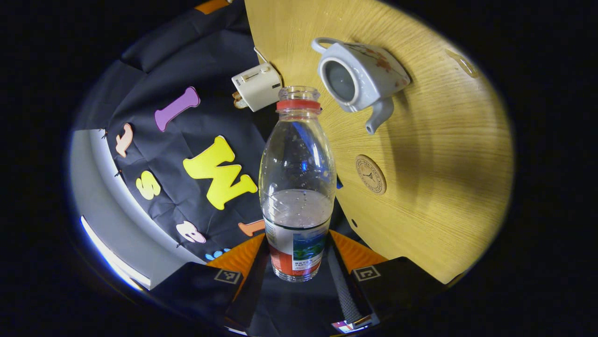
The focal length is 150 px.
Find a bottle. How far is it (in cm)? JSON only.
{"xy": [297, 170], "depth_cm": 9.5}
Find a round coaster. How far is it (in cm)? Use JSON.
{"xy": [368, 170], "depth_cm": 27.3}
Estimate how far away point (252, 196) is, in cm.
72.4
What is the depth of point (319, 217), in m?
0.105
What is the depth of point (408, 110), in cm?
11.2
